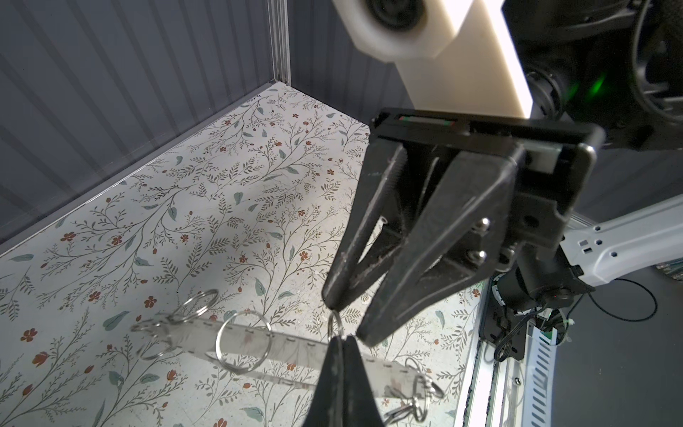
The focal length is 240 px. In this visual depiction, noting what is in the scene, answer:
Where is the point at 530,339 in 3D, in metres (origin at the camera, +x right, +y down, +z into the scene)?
(0.325, 0.204, 0.412)

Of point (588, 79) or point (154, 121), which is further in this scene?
point (154, 121)

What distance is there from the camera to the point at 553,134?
9.5 centimetres

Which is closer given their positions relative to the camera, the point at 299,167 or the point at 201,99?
the point at 299,167

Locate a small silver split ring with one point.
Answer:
[334, 325]

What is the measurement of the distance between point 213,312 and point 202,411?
117 millimetres

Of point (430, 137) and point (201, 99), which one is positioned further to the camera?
point (201, 99)

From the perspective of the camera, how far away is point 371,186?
4.66 inches

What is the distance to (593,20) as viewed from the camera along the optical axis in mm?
110

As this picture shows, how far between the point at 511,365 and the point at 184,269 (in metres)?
0.556

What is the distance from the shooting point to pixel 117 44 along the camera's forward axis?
41.7 centimetres

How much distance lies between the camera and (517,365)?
1.269ft

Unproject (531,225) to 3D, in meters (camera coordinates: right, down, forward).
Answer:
(0.091, 0.005, 0.115)

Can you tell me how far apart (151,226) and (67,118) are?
211 millimetres

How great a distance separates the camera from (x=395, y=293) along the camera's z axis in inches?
3.67

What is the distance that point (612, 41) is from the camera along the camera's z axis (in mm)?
124

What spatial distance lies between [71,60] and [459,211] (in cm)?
59.7

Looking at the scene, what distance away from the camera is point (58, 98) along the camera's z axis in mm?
386
